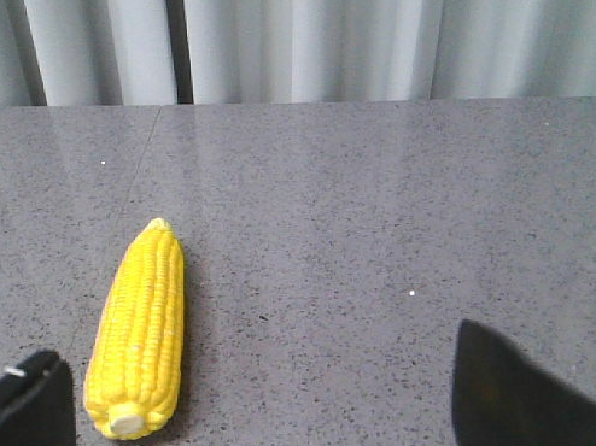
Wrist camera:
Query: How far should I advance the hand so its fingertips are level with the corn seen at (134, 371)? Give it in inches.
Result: 6.2 in.
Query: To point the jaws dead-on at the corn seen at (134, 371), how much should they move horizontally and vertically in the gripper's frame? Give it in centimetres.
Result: Left 6.5 cm / down 10.4 cm.
